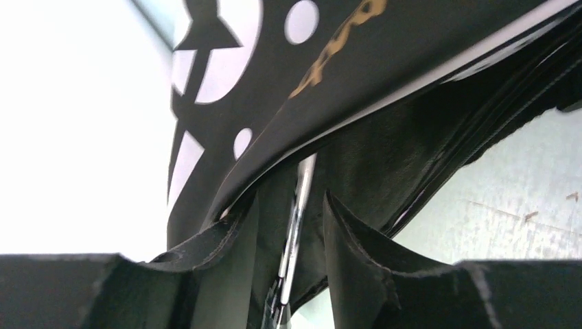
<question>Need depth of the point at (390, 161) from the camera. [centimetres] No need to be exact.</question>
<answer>17 centimetres.</answer>
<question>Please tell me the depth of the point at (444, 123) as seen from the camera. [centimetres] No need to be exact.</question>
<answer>15 centimetres.</answer>
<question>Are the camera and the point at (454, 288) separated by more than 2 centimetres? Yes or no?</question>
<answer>Yes.</answer>
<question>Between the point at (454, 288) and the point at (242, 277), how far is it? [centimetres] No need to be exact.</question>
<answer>7 centimetres.</answer>
